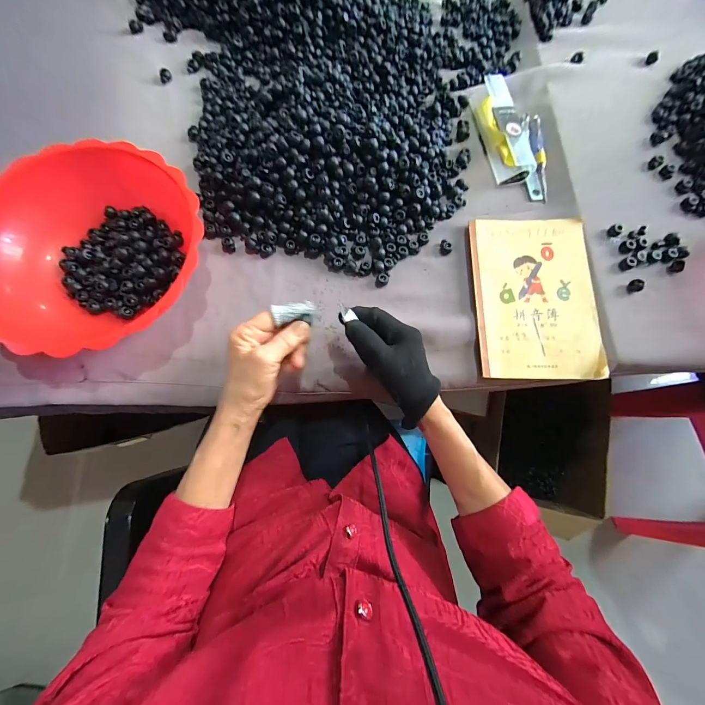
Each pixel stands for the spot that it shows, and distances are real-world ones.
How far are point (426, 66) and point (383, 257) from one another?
0.34m

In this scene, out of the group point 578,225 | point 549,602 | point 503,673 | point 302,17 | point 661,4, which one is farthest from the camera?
point 661,4

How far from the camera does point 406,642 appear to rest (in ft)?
0.69

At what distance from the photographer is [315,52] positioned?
1.562 feet

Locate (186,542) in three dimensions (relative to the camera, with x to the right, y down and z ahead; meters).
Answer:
(-0.146, 0.167, 0.284)

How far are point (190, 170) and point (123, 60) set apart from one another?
0.25 m

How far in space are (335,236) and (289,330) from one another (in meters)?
0.16

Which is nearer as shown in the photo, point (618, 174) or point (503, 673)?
point (503, 673)

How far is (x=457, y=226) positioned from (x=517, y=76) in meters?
0.28

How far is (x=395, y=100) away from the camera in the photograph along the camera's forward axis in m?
0.47

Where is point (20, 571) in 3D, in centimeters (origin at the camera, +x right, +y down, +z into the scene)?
(-89.2, 58.9, 86.4)

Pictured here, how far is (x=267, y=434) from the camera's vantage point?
425mm

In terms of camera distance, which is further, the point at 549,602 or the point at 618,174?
the point at 618,174

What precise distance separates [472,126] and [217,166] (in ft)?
1.21

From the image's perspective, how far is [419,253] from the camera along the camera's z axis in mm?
423

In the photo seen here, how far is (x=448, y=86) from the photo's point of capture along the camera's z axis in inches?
19.25

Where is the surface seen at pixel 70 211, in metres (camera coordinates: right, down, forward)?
(-0.335, -0.168, 0.382)

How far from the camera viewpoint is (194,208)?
346 mm

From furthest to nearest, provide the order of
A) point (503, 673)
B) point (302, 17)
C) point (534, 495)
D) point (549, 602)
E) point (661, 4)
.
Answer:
point (534, 495)
point (661, 4)
point (302, 17)
point (549, 602)
point (503, 673)

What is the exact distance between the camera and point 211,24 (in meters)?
0.49

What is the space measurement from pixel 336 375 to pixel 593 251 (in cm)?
36.6

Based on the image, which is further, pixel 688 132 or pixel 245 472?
pixel 688 132

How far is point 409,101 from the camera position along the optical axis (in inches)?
18.76
